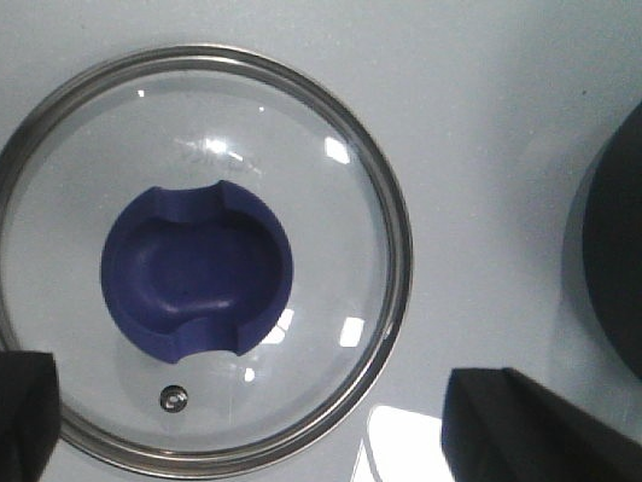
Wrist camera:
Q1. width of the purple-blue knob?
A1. 5.8 centimetres.

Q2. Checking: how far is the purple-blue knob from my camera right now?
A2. 19.2 centimetres.

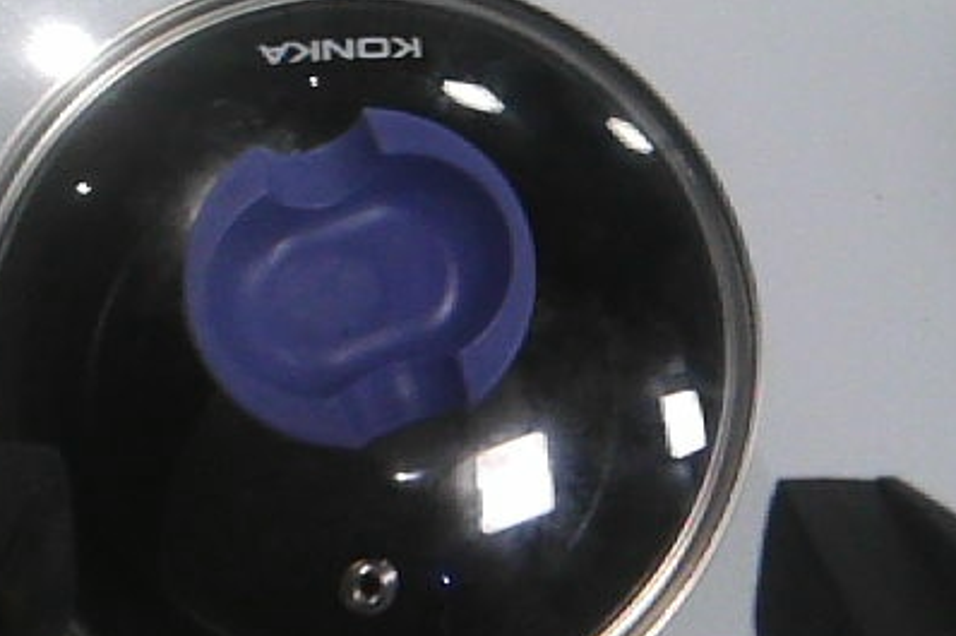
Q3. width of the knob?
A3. 5.8 centimetres.

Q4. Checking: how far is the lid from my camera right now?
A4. 19.6 centimetres.

